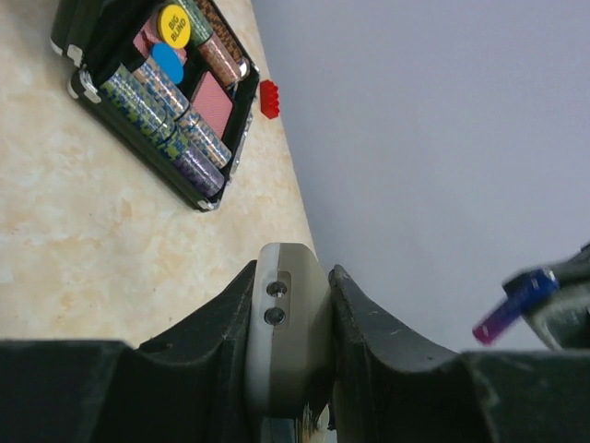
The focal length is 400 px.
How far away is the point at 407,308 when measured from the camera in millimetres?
818

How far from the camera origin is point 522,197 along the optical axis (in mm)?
689

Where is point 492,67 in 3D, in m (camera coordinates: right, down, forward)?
(0.338, -0.262, 0.676)

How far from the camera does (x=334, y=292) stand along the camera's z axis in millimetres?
113

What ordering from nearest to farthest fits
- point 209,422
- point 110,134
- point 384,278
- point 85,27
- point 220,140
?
point 209,422
point 85,27
point 110,134
point 220,140
point 384,278

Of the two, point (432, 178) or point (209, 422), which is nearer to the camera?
point (209, 422)

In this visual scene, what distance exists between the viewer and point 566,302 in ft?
0.557

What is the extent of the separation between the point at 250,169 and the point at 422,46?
15.26 inches

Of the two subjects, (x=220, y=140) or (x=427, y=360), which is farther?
(x=220, y=140)

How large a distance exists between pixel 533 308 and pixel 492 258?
2.026 feet

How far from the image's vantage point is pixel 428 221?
30.22 inches

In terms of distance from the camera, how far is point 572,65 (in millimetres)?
627

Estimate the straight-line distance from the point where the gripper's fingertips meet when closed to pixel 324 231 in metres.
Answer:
0.721

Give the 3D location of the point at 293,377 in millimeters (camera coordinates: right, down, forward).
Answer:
(0, 35, 90)

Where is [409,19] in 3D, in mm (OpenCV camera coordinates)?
(208, -366, 720)

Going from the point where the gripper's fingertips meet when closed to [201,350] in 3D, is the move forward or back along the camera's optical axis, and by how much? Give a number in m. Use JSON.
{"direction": "back", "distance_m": 0.077}

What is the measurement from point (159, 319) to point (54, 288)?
0.391 ft

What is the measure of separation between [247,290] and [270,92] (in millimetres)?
670

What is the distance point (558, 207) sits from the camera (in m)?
0.669

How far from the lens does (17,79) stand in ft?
1.122

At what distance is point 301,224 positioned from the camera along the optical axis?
782mm

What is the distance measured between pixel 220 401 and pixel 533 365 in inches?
1.97

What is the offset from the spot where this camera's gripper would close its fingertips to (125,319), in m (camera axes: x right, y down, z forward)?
(-0.167, 0.078, 0.242)

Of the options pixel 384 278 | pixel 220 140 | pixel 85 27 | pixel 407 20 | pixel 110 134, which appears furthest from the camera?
pixel 384 278

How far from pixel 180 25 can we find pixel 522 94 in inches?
21.75

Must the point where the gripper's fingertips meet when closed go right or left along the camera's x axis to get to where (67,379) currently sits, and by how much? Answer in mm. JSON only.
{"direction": "left", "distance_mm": 18}

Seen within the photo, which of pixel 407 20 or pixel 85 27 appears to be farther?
pixel 407 20
